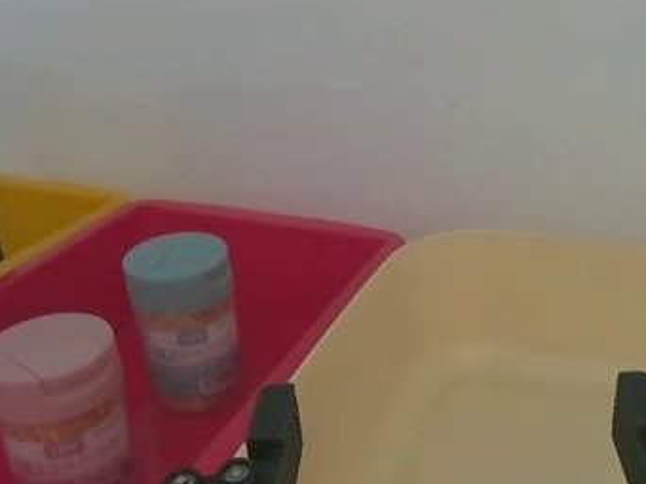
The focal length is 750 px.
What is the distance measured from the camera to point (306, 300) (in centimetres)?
44.2

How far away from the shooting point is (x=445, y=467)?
0.340 m

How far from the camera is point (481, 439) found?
0.355 m

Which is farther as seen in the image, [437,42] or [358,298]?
[437,42]

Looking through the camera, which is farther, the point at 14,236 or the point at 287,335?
the point at 14,236

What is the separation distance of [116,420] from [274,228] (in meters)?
0.156

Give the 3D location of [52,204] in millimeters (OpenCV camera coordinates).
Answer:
(-168, -24, 498)

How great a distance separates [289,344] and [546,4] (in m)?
0.231

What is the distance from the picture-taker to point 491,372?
39.9 cm

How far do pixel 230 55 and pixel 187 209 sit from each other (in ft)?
0.317

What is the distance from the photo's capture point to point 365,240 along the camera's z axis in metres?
0.414

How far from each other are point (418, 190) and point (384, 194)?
0.90 inches

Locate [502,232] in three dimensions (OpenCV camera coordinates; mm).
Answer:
(96, -5, 390)

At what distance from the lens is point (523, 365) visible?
399 millimetres

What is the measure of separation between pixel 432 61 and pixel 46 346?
0.786ft

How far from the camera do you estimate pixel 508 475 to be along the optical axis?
331 millimetres

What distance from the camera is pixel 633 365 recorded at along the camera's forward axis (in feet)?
1.247

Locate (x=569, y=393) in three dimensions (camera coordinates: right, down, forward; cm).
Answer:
(13.0, 8.0, 37.9)

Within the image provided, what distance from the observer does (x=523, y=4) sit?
1.211 feet

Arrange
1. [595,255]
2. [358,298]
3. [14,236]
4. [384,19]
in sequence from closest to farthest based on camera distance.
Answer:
[358,298] → [595,255] → [384,19] → [14,236]

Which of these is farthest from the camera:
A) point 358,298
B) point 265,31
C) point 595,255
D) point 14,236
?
point 14,236

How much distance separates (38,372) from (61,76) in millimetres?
290

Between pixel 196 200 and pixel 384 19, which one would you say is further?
pixel 196 200
